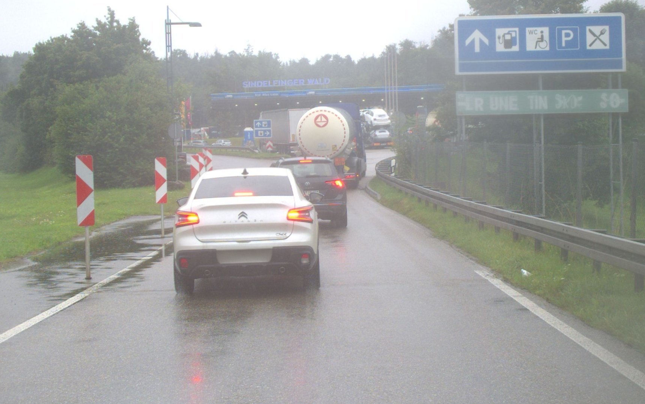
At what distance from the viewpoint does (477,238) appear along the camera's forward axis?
2357 cm

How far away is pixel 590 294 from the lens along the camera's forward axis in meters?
14.1

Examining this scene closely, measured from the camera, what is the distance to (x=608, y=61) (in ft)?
112

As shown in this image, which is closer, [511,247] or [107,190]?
[107,190]

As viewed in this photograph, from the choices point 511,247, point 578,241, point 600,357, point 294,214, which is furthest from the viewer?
point 511,247

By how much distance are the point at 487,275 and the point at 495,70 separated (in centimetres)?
1751

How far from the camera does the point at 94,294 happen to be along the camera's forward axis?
52.5ft

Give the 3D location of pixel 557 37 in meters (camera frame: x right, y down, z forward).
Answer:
(6.18, -4.30, 33.83)

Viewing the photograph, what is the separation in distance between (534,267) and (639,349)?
7.12 m

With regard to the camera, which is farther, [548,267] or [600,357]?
[548,267]

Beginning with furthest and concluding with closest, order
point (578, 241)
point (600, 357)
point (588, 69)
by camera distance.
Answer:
point (588, 69), point (578, 241), point (600, 357)

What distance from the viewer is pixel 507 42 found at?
1332 inches

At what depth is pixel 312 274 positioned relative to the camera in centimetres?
1452

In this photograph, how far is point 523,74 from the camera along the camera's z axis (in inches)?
1333

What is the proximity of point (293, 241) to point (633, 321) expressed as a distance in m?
4.15

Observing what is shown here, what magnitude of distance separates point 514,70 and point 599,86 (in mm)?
2270

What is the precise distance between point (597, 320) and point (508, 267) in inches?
224

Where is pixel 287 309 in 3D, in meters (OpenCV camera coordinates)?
(-0.39, 1.18, 14.28)

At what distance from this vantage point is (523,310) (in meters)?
13.2

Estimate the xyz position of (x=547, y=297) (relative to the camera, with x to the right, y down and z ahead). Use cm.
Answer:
(262, 111, 1503)

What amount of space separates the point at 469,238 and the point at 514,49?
1117 cm

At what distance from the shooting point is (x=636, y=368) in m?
9.66

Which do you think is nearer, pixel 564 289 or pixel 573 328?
pixel 573 328
